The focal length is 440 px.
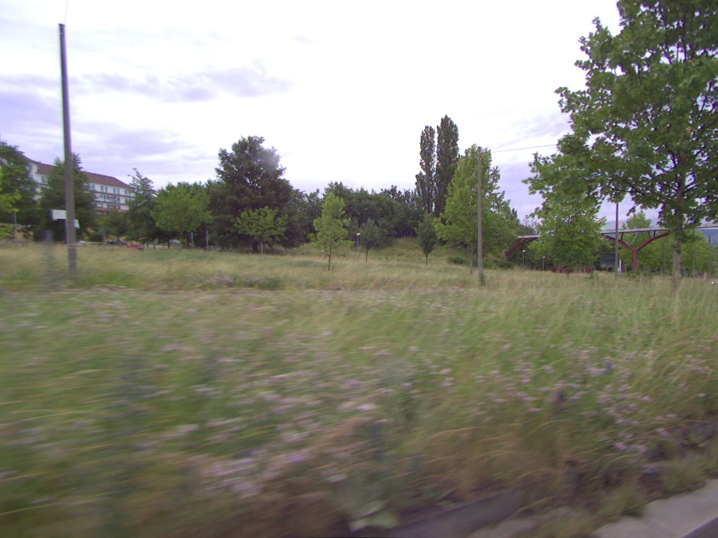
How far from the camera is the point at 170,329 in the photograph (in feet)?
11.0

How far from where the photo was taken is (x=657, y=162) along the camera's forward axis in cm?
1035

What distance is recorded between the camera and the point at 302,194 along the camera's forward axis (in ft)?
254

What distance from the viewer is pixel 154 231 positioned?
64.0 meters

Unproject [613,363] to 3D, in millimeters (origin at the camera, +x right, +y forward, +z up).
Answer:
(2226, 3868, -795)

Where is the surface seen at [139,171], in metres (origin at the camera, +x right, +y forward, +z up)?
(-30.68, 61.61, 13.02)

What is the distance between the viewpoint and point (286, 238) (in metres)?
57.5

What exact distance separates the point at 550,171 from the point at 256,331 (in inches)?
431

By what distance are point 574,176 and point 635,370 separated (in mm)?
9576

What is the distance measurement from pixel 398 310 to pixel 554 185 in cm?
1060

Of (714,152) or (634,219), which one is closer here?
(714,152)

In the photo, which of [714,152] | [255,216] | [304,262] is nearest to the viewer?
[714,152]

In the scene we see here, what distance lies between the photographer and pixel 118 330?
357 cm

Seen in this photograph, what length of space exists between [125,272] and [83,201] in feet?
132

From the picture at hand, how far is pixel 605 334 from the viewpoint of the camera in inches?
193

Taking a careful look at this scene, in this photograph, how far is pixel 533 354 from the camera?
13.7 feet

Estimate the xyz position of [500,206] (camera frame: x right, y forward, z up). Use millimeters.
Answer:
(13396, 42127, 5654)

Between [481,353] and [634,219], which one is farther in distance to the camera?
[634,219]

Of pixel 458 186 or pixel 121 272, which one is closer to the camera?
pixel 121 272

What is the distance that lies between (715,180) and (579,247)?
43217mm

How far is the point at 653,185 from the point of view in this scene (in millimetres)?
13305

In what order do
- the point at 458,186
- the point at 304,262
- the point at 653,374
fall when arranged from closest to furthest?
the point at 653,374, the point at 304,262, the point at 458,186

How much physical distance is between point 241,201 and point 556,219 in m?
37.5
